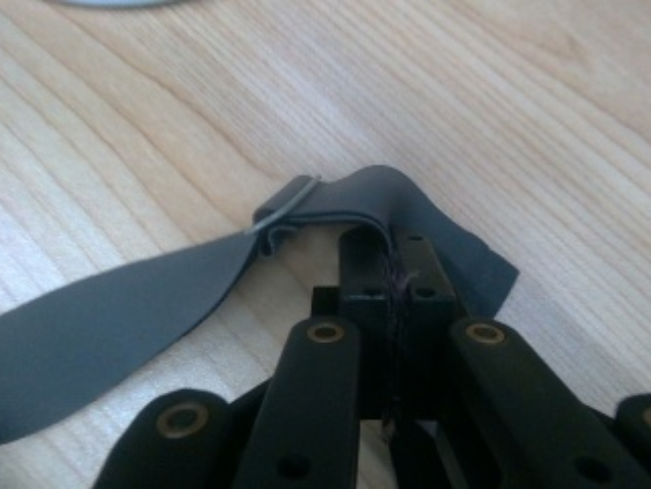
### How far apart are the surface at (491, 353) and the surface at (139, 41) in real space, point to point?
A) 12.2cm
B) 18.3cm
A

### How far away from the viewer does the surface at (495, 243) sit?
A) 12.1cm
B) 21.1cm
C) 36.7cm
A

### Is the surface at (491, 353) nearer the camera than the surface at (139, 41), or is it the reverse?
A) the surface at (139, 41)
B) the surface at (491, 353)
B

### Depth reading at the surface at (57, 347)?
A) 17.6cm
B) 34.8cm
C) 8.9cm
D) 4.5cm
C

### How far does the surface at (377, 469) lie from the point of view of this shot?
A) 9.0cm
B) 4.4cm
A

